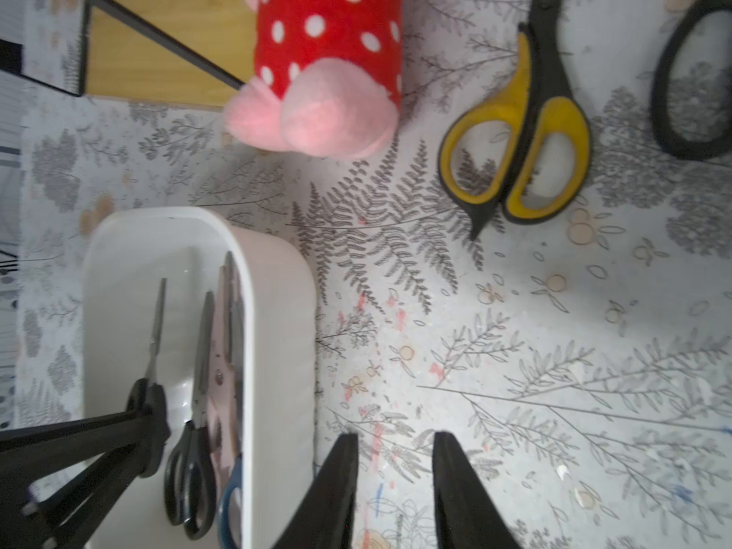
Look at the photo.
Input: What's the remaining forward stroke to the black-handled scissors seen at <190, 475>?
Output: 8.1 centimetres.
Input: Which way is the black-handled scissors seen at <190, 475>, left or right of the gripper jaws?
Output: Left.
